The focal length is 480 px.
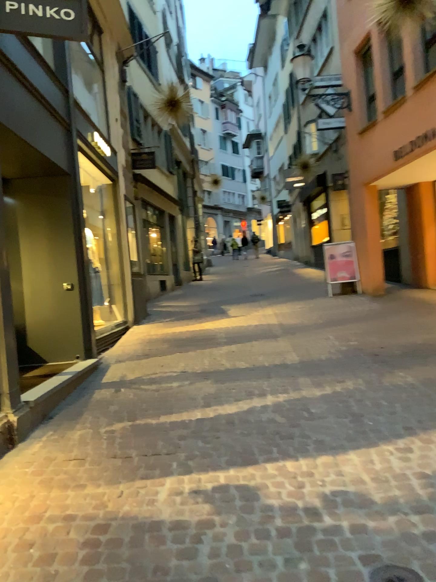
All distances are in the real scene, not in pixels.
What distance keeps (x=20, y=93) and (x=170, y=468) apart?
3441 mm

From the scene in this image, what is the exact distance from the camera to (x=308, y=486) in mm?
2559

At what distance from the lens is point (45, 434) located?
357 cm

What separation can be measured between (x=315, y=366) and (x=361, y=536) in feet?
9.63

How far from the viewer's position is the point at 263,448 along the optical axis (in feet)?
10.2

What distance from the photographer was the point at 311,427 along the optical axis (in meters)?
3.37

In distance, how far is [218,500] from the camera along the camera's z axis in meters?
2.49

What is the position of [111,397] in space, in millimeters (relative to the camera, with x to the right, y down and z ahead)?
(-964, 1031, 4375)

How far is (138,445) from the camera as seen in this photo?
3.26 meters

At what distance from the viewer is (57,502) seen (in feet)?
8.44

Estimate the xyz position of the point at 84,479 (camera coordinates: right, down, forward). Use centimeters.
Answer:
(-78, 114, 281)

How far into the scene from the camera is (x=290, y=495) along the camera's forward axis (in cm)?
248

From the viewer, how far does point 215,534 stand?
219cm

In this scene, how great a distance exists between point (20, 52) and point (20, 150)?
86cm

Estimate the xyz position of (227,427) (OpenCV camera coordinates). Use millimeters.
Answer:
(74, 1041, 3502)

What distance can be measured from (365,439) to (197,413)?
1.34 metres

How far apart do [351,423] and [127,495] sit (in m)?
1.64
